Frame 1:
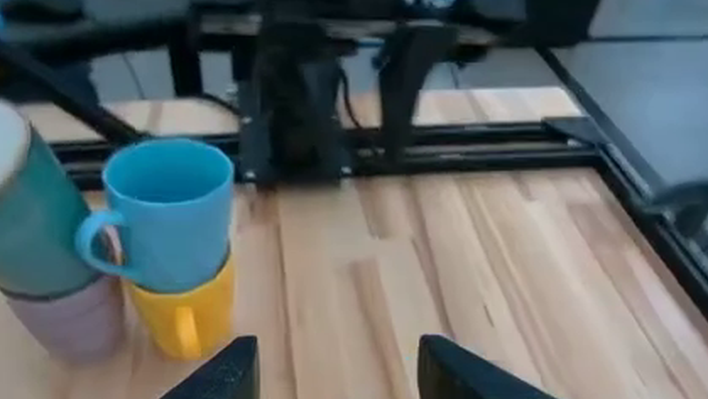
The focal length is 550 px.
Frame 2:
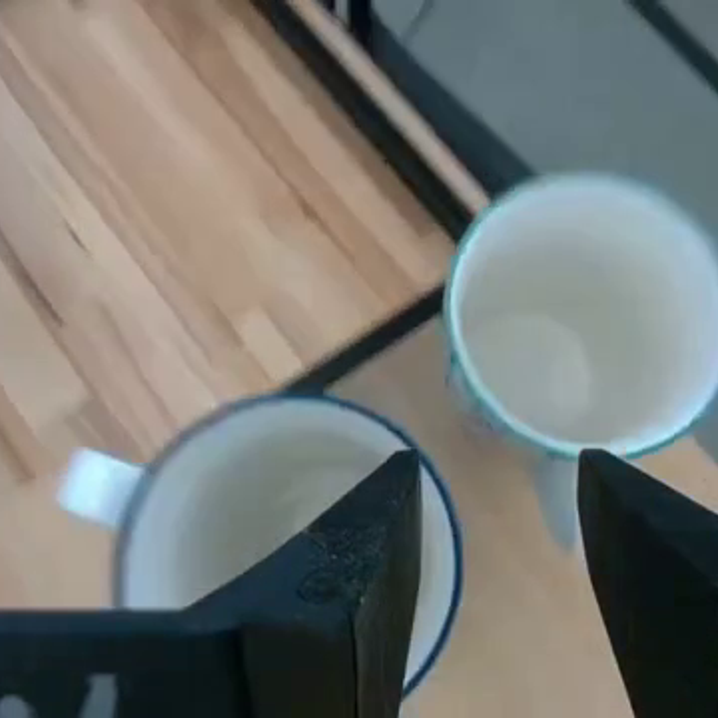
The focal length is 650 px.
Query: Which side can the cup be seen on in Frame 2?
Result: right
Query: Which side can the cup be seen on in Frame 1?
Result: left
